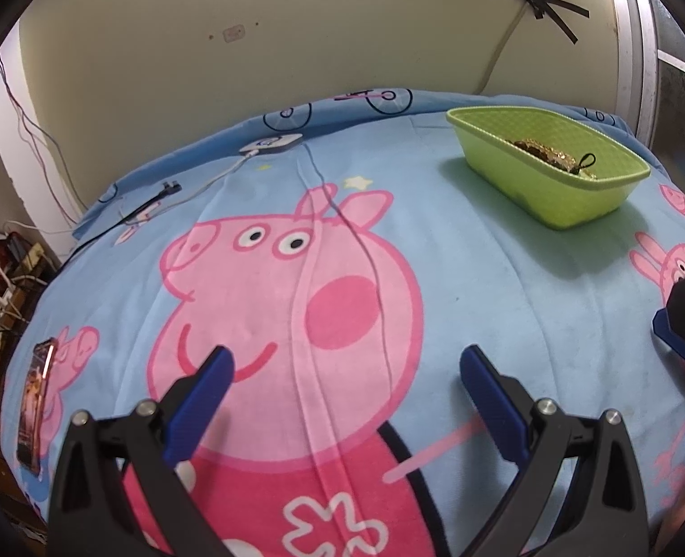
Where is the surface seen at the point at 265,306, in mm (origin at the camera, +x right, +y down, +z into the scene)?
(-47, 17, 164)

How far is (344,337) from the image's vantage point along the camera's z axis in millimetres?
139

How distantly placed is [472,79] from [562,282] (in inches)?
15.44

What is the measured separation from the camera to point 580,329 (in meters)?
0.11

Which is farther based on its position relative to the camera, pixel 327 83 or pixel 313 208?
pixel 327 83

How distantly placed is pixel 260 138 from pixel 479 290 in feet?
1.31

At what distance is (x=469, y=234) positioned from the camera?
0.562 feet

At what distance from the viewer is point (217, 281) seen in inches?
7.43

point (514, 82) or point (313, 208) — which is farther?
point (514, 82)

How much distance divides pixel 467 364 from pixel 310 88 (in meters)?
0.43

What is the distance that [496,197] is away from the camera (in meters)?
0.20

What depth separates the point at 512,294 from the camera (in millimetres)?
133

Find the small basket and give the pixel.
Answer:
(612,196)

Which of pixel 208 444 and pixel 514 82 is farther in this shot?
pixel 514 82

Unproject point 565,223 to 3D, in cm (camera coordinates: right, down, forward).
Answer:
(16.1, -4.0, 14.9)

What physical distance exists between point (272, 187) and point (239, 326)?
0.564 feet

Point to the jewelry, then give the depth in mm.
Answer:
[549, 152], 202 mm

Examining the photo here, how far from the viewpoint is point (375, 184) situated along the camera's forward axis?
0.23 metres

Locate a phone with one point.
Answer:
(35,409)

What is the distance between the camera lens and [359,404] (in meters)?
0.11
